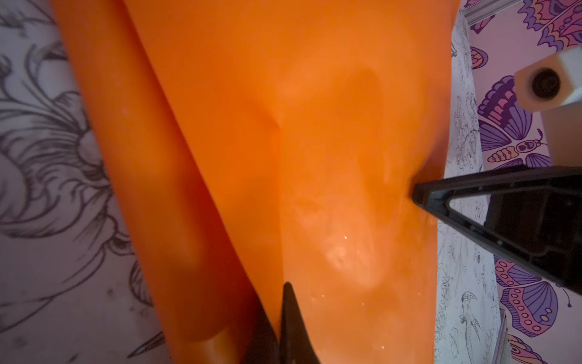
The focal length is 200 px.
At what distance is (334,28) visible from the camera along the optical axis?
0.330ft

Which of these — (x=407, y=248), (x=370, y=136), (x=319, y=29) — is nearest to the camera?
(x=319, y=29)

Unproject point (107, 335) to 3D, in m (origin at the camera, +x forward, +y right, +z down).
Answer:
(0.065, -0.054, 0.047)

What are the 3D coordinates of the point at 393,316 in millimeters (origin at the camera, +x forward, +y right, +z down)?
(136, 76, 87)

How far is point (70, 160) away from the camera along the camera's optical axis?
0.063 metres

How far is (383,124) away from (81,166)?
147mm

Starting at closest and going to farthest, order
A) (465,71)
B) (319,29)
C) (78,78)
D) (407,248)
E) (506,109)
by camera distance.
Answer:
1. (78,78)
2. (319,29)
3. (407,248)
4. (465,71)
5. (506,109)

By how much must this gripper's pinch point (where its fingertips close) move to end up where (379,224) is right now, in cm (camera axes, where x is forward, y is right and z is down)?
(3.5, 6.4, -2.4)

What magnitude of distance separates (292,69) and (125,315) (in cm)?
10.5

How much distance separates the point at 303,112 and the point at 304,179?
0.094 ft

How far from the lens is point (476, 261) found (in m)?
0.390

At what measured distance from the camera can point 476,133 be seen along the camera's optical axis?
1.581 ft

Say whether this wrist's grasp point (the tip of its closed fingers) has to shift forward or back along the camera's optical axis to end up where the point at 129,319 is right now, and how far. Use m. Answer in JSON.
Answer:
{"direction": "back", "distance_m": 0.026}

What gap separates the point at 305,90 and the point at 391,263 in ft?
0.391

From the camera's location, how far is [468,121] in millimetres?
437

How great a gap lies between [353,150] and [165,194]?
93 mm

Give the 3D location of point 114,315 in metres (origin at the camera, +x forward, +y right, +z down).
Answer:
(0.066, -0.053, 0.042)

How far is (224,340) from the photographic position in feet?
0.259

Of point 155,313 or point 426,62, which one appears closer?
point 155,313

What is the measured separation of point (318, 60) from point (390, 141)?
73mm

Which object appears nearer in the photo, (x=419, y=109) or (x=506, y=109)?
(x=419, y=109)

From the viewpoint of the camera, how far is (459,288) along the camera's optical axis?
303 millimetres

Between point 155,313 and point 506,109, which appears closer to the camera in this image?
point 155,313

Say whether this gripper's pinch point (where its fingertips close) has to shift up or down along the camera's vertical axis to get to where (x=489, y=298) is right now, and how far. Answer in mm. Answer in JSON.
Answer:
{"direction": "down", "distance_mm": 188}

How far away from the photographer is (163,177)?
2.76 inches

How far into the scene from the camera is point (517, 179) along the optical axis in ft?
0.416

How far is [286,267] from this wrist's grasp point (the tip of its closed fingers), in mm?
12
